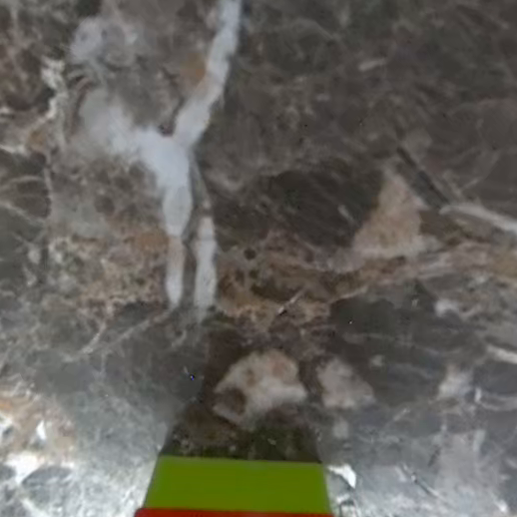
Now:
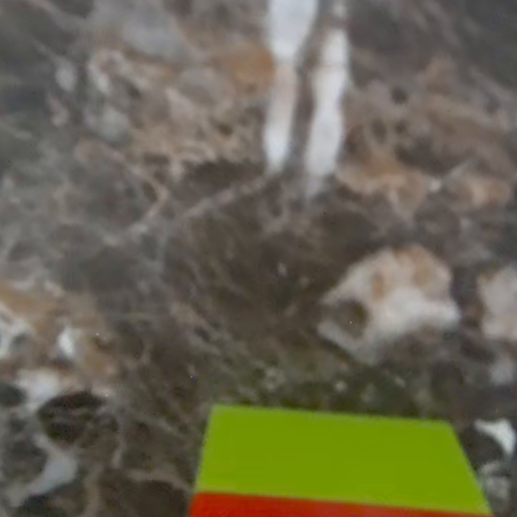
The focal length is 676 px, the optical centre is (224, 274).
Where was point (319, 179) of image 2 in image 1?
[204, 309]
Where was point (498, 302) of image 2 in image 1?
[331, 383]
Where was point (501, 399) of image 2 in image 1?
[342, 450]
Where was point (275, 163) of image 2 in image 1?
[175, 301]
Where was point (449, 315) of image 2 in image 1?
[300, 394]
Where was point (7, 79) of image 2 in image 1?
out of view
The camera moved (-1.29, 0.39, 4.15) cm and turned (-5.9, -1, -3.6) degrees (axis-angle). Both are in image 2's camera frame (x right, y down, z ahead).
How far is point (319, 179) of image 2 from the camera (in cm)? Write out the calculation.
Match in image 1: (204, 309)
Lens distortion: small, but non-square pixels can throw off triangulation
Depth: about 8.2 cm
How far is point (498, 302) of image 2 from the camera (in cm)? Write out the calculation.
Match in image 1: (331, 383)
Lens distortion: small, but non-square pixels can throw off triangulation
Depth: about 8.4 cm
